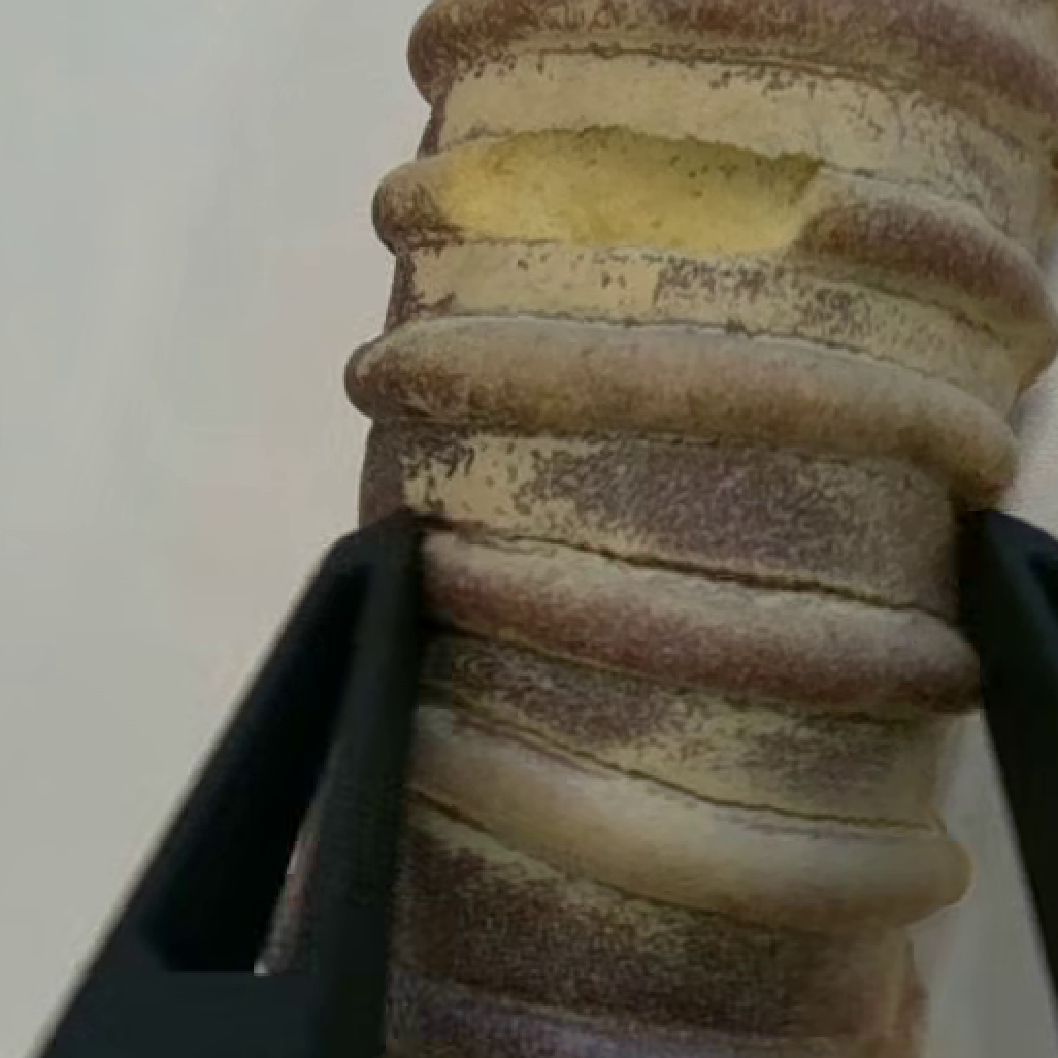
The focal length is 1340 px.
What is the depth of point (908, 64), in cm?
11.0
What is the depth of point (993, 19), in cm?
11.1
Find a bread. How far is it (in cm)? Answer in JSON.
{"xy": [762, 44], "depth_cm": 11.1}
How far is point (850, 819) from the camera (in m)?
0.108
